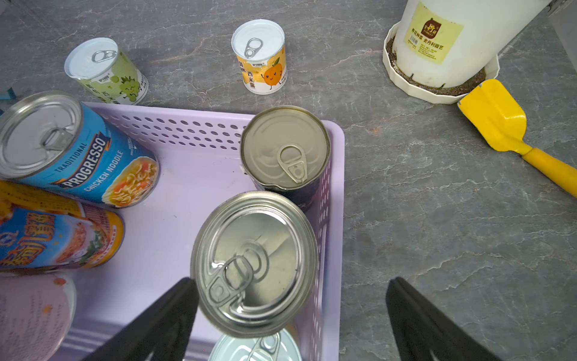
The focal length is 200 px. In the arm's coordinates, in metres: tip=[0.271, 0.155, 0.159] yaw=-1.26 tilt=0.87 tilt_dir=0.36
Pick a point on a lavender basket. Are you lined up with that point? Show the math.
Lavender basket: pixel (193, 187)
Going straight down, the gripper lands at: (294, 285)
Error right in the picture ≈ -0.142 m
Error up in the picture ≈ 0.102 m
Picture right, in the arm's axes = (cos(yaw), sin(yaw)) = (cos(-1.26), sin(-1.26)) = (0.306, -0.952)
Picture up, in the arm's axes = (-sin(yaw), cos(yaw)) = (0.952, 0.306)
Move = error right * picture right + error up * picture up = -0.142 * (0.306, -0.952) + 0.102 * (0.952, 0.306) = (0.054, 0.166) m
Target = tip + move = (0.271, 0.155) + (0.054, 0.166) = (0.325, 0.321) m
Length of the move = sqrt(0.054^2 + 0.166^2) = 0.175 m
Lined up (within 0.02 m)? 0.175 >= 0.02, so no
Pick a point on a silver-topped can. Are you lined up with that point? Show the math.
Silver-topped can: pixel (254, 264)
Going straight down, the gripper lands at: (294, 285)
Error right in the picture ≈ -0.027 m
Error up in the picture ≈ 0.011 m
Picture right, in the arm's axes = (cos(yaw), sin(yaw)) = (cos(-1.26), sin(-1.26)) = (0.306, -0.952)
Picture up, in the arm's axes = (-sin(yaw), cos(yaw)) = (0.952, 0.306)
Move = error right * picture right + error up * picture up = -0.027 * (0.306, -0.952) + 0.011 * (0.952, 0.306) = (0.002, 0.029) m
Target = tip + move = (0.271, 0.155) + (0.002, 0.029) = (0.273, 0.184) m
Length of the move = sqrt(0.002^2 + 0.029^2) = 0.029 m
Lined up (within 0.02 m)? 0.029 >= 0.02, so no
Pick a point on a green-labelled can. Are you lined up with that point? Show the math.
Green-labelled can: pixel (106, 72)
Going straight down, the gripper lands at: (294, 285)
Error right in the picture ≈ -0.262 m
Error up in the picture ≈ 0.240 m
Picture right, in the arm's axes = (cos(yaw), sin(yaw)) = (cos(-1.26), sin(-1.26)) = (0.306, -0.952)
Picture up, in the arm's axes = (-sin(yaw), cos(yaw)) = (0.952, 0.306)
Move = error right * picture right + error up * picture up = -0.262 * (0.306, -0.952) + 0.240 * (0.952, 0.306) = (0.148, 0.323) m
Target = tip + move = (0.271, 0.155) + (0.148, 0.323) = (0.419, 0.478) m
Length of the move = sqrt(0.148^2 + 0.323^2) = 0.355 m
Lined up (within 0.02 m)? 0.355 >= 0.02, so no
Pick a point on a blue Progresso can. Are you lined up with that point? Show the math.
Blue Progresso can: pixel (74, 149)
Going straight down, the gripper lands at: (294, 285)
Error right in the picture ≈ -0.199 m
Error up in the picture ≈ 0.099 m
Picture right, in the arm's axes = (cos(yaw), sin(yaw)) = (cos(-1.26), sin(-1.26)) = (0.306, -0.952)
Picture up, in the arm's axes = (-sin(yaw), cos(yaw)) = (0.952, 0.306)
Move = error right * picture right + error up * picture up = -0.199 * (0.306, -0.952) + 0.099 * (0.952, 0.306) = (0.033, 0.220) m
Target = tip + move = (0.271, 0.155) + (0.033, 0.220) = (0.304, 0.375) m
Length of the move = sqrt(0.033^2 + 0.220^2) = 0.222 m
Lined up (within 0.02 m)? 0.222 >= 0.02, so no
